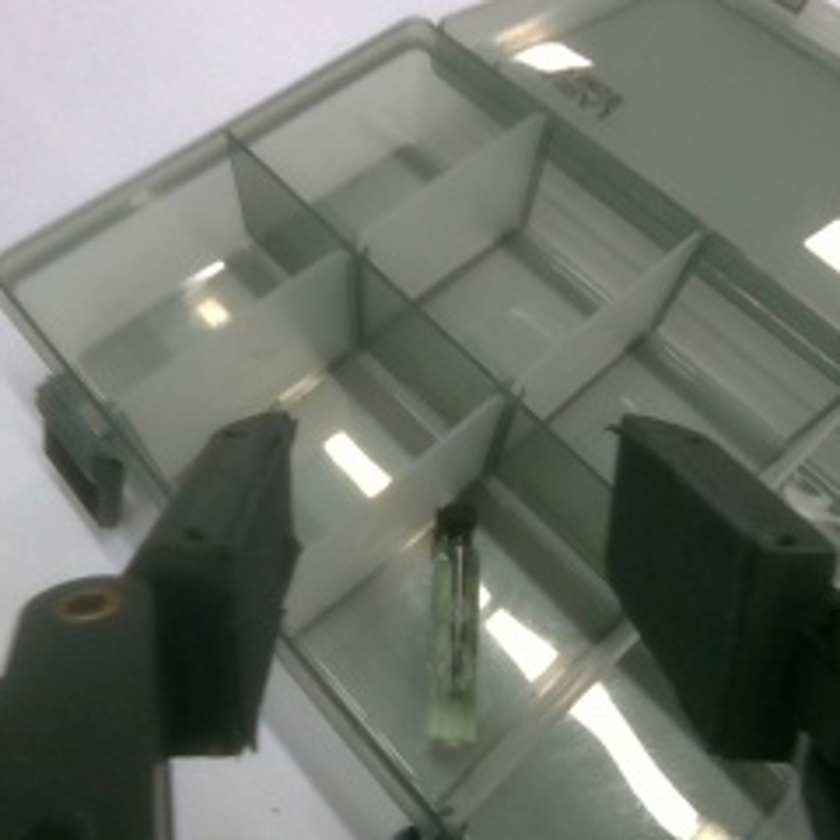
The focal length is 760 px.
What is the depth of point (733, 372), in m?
0.199
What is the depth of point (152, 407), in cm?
15.8
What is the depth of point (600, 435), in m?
0.194
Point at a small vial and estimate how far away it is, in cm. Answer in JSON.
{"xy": [449, 621], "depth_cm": 17.0}
